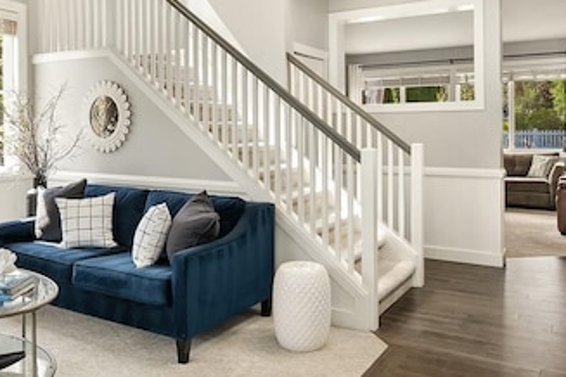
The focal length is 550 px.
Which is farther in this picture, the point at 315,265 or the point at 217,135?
the point at 217,135

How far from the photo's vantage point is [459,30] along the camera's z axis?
339 inches

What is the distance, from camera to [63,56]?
485 centimetres

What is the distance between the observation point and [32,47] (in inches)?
202

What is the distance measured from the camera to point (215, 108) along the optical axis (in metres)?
4.06

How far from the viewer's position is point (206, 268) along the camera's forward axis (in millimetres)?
3191

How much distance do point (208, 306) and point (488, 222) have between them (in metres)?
3.22

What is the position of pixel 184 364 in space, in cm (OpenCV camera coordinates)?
(-55, 95, 309)

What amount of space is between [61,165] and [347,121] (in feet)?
8.57

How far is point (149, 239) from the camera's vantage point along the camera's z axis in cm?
342

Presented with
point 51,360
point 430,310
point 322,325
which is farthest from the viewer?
point 430,310

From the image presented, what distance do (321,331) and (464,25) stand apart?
259 inches

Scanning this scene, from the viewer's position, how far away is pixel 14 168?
499 centimetres

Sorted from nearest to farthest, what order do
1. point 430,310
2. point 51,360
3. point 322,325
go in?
point 51,360 → point 322,325 → point 430,310

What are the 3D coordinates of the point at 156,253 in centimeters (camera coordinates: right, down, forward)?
(-78, 39, 342)

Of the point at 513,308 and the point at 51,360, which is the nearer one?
the point at 51,360

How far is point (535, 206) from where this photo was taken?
348 inches

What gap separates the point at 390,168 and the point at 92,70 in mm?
2703

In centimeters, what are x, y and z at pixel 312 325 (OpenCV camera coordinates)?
(16, 78, 325)

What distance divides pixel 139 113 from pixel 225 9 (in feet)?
6.43

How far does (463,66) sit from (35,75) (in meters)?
7.19

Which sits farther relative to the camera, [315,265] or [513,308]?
[513,308]

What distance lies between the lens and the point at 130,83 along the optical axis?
174 inches
